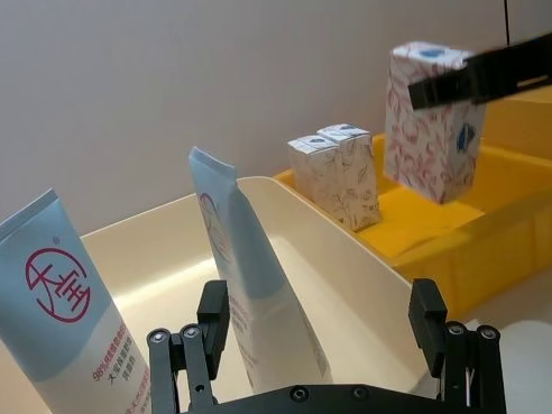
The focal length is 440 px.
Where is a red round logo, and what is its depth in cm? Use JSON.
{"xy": [55, 275], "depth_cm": 21.0}
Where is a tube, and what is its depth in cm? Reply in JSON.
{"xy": [28, 275], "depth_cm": 19.4}
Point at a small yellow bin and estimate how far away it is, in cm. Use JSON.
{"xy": [479, 244], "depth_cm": 29.9}
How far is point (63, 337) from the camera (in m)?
0.198
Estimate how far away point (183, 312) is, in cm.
41.6
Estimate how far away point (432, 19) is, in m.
0.520
